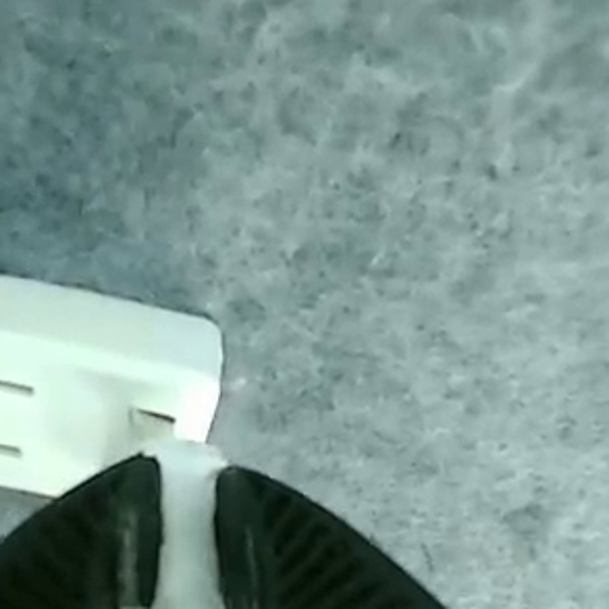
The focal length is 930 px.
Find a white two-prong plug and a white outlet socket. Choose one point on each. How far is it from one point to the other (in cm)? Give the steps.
White two-prong plug: at (186, 599), depth ~ 11.1 cm
White outlet socket: at (40, 379), depth ~ 13.7 cm
Gap across the image ~ 3.4 cm
Depth gap = 13.7 - 11.1 = 2.6 cm
Total distance = sqrt(gap across the image**2 + depth gap**2) = sqrt(3.4**2 + 2.6**2) = 4.3 cm
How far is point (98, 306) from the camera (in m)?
0.144
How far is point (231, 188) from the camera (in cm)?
13.9
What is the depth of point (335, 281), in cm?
14.6
